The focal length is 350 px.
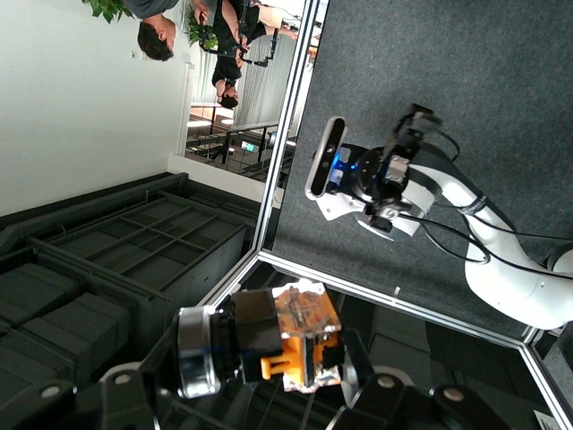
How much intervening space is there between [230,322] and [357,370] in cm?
5.2

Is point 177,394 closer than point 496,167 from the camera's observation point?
Yes

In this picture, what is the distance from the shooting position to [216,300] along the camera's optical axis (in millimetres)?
1180

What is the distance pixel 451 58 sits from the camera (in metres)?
1.19

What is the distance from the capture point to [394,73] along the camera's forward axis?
49.27 inches

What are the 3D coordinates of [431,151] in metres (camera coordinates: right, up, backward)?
(0.207, 0.094, -0.499)

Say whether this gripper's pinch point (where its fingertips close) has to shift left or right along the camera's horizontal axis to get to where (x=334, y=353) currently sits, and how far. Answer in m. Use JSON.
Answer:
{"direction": "right", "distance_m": 0.029}

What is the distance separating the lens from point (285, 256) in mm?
1536

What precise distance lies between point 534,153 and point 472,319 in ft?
2.37

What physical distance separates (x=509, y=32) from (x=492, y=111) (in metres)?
0.25

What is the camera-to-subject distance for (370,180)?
0.50 metres

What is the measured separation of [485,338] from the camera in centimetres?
136.7

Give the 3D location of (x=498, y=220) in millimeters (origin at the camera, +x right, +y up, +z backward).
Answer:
(335, -7, -551)

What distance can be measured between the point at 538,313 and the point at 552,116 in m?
0.89

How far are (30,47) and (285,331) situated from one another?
173.69 inches

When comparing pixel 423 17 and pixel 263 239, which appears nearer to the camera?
pixel 423 17

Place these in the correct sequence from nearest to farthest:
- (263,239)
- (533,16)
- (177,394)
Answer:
(177,394), (533,16), (263,239)

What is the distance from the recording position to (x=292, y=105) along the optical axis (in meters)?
1.31

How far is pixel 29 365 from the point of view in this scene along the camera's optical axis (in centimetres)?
240.6

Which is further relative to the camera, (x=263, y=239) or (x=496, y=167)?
(x=263, y=239)

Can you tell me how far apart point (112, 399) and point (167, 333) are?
0.141 feet

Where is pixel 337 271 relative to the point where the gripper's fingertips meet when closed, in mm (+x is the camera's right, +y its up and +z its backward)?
(236, -194, -1432)

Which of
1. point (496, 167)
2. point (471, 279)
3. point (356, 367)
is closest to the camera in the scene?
point (356, 367)

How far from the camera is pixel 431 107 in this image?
125.4 cm

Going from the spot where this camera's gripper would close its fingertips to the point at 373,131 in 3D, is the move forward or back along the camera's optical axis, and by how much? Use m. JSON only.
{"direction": "forward", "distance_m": 1.175}

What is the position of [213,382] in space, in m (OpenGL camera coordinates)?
(-0.028, -0.062, -0.129)

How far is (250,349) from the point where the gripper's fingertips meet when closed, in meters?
0.04
